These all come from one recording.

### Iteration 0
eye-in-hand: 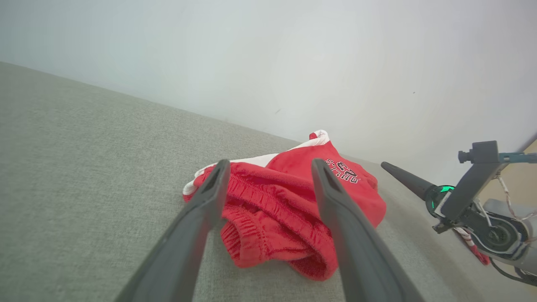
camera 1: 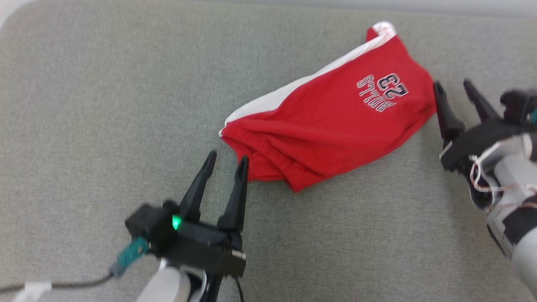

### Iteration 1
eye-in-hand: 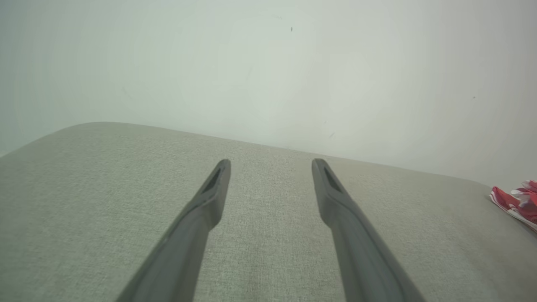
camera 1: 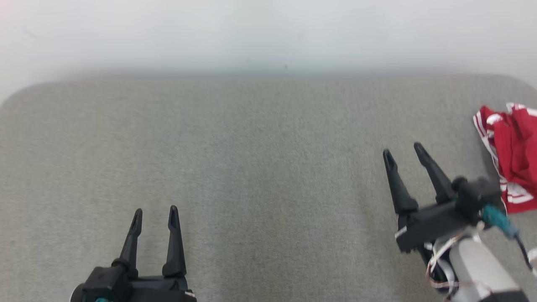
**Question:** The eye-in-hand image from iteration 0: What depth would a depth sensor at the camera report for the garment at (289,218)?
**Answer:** About 16.4 centimetres

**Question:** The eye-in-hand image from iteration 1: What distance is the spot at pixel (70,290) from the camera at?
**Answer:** About 15.3 centimetres

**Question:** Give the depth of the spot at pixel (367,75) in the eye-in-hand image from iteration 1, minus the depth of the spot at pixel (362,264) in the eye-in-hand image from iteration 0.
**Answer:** 47.2 centimetres

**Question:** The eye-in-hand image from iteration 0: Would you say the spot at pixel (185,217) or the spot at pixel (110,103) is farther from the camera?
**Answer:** The spot at pixel (110,103)

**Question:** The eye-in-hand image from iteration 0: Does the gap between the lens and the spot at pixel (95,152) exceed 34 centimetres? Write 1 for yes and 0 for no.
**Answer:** 0

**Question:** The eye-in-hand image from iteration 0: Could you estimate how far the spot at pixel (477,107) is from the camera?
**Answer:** About 69.4 centimetres

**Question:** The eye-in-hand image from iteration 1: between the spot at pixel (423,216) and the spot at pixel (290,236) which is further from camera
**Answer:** The spot at pixel (423,216)

